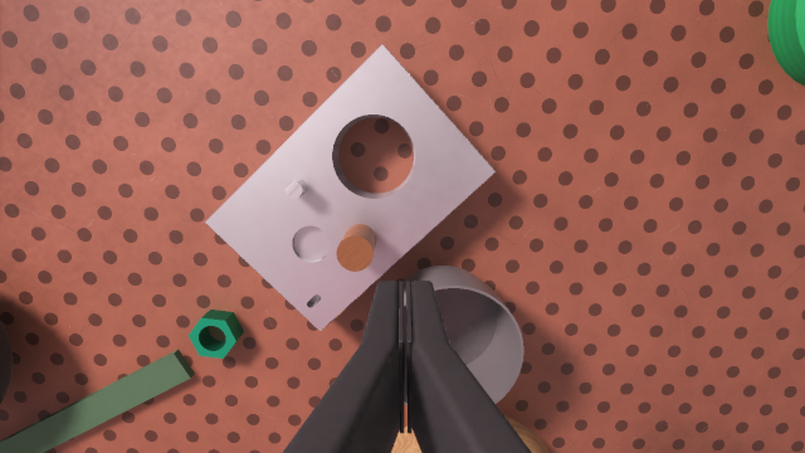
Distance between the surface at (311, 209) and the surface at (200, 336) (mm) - 113 millimetres
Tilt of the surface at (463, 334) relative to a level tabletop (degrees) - 0°
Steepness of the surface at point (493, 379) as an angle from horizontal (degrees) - 88°
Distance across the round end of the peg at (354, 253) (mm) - 18 millimetres
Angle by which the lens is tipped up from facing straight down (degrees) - 11°
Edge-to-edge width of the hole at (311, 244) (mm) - 21 millimetres
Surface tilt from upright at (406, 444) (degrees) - 4°
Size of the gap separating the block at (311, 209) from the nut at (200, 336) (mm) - 42 millimetres
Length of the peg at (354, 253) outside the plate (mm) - 31 millimetres
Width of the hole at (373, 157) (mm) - 45 millimetres
